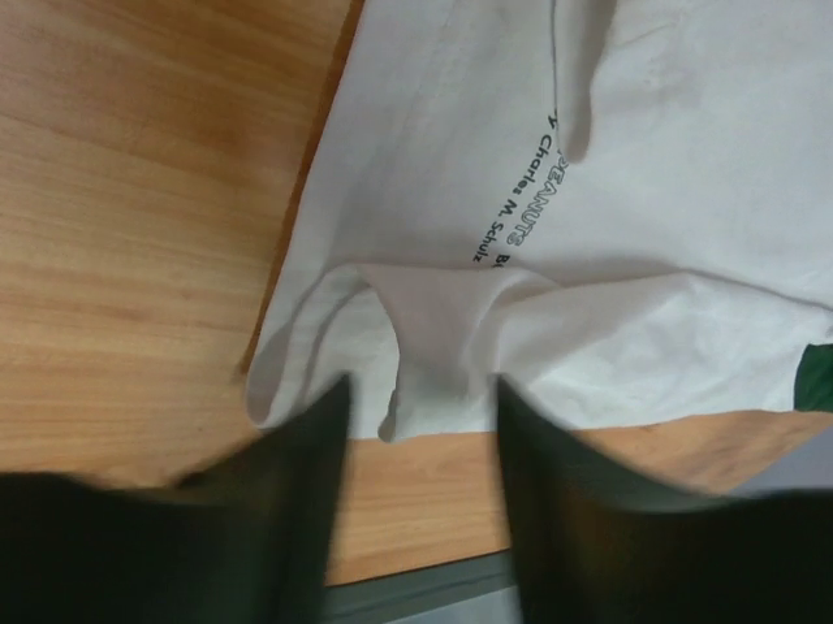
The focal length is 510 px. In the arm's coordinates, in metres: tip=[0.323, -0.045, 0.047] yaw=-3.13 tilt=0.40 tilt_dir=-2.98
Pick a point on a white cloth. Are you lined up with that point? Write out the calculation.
White cloth: at (660, 291)
Going straight down, the gripper lands at: (421, 385)
Gap right in the picture: about 0.132 m
Gap up in the picture: about -0.037 m (measured in the arm's xy plane; from this camera angle, the point appears above the landing spot)
Picture right, in the arm's axes = (cos(yaw), sin(yaw)) = (cos(-3.13), sin(-3.13)) = (-1.000, -0.012)
Picture up, in the arm's axes = (-sin(yaw), cos(yaw)) = (0.012, -1.000)
Move = gap right * picture right + gap up * picture up = 0.132 * (-1.000, -0.012) + (-0.037) * (0.012, -1.000) = (-0.132, 0.035) m
Target = tip + move = (0.323, -0.045) + (-0.132, 0.035) = (0.191, -0.010) m
Distance to move = sqrt((-0.132)^2 + 0.035^2) = 0.137 m
Lined up (within 0.02 m)? 0.137 >= 0.02, so no
